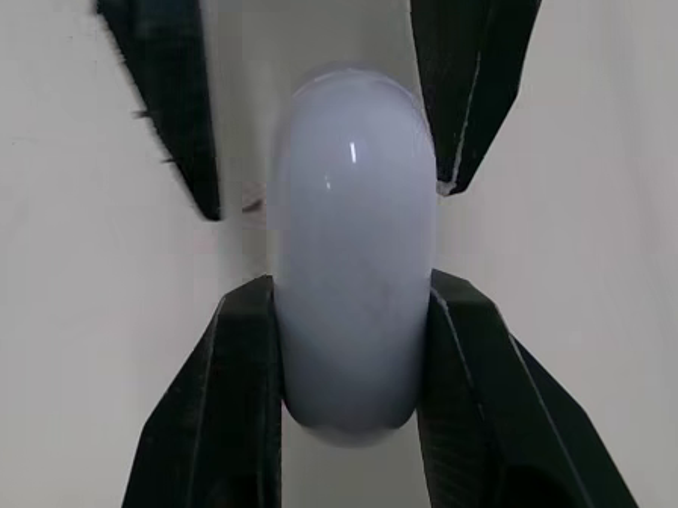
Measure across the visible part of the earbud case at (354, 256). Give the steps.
Actual size ~ 1.9 cm
Endpoints: (276, 253), (430, 259)
Size in pixels = sqrt((430 - 276)**2 + (259 - 253)**2) = 154 px
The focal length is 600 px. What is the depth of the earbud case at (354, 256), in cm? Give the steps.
Depth = focal length * actual size / size in pixels = 600 * 1.9 / 154 = 7.4 cm
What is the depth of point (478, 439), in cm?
6.3
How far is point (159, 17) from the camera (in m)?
0.071
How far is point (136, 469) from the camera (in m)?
0.062
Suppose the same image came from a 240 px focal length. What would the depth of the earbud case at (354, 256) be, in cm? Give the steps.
Depth = focal length * actual size / size in pixels = 240 * 1.9 / 154 = 3.0 cm
